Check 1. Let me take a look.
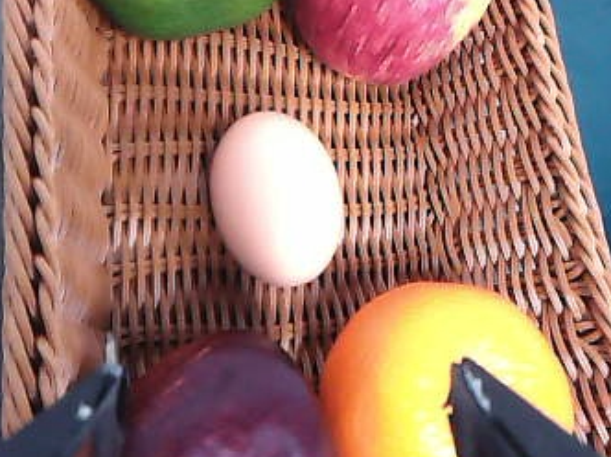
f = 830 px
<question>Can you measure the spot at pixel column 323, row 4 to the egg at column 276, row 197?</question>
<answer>7.7 cm.</answer>
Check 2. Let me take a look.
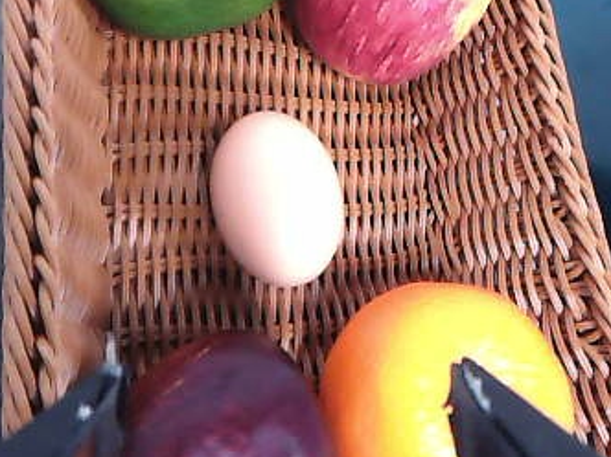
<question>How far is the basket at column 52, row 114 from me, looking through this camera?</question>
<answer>23.1 cm.</answer>
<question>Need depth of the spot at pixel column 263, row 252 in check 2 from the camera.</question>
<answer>27.0 cm.</answer>
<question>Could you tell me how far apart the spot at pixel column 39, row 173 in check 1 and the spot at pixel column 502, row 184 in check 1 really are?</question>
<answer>17.1 cm.</answer>
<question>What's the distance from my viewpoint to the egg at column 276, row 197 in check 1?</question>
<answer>26.8 cm.</answer>
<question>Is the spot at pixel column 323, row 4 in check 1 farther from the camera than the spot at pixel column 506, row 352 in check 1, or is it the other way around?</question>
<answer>The spot at pixel column 323, row 4 in check 1.</answer>
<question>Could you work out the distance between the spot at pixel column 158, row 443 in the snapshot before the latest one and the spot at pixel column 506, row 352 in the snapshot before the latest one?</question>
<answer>10.7 cm.</answer>
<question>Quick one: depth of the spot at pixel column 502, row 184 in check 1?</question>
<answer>31.4 cm.</answer>
